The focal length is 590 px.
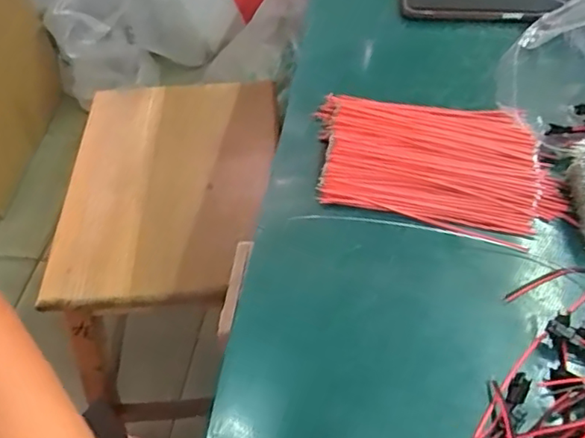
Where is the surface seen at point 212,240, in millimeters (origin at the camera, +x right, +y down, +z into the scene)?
(-91, 25, 664)

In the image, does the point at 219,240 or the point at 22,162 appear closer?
the point at 219,240

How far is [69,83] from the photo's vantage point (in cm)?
155.2

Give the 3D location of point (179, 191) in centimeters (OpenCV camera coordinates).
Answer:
(-14.1, -3.5, 73.1)

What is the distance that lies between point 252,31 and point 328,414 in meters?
1.125

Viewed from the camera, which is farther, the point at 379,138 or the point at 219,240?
the point at 219,240

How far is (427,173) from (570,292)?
11.8 cm

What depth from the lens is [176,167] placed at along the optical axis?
0.756 meters

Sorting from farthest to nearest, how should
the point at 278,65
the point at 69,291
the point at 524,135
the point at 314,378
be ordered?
the point at 278,65
the point at 69,291
the point at 524,135
the point at 314,378

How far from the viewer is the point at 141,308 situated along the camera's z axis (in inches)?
25.41

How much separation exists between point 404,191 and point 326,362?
137 mm

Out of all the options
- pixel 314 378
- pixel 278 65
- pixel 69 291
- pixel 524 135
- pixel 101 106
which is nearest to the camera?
pixel 314 378

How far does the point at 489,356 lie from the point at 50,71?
1473 millimetres

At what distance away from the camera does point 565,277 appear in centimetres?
37.7

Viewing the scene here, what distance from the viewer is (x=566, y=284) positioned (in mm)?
374

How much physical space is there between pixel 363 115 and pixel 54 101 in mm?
1312

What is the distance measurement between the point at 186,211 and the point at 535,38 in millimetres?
443

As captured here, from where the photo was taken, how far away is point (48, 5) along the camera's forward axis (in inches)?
60.66

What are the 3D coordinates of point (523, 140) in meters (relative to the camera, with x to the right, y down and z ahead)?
(0.163, -0.056, 0.419)

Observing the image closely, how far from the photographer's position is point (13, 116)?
4.610 feet

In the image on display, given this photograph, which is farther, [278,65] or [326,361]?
[278,65]

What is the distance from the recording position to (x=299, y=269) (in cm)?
37.5

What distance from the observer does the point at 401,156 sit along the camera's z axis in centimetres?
41.8
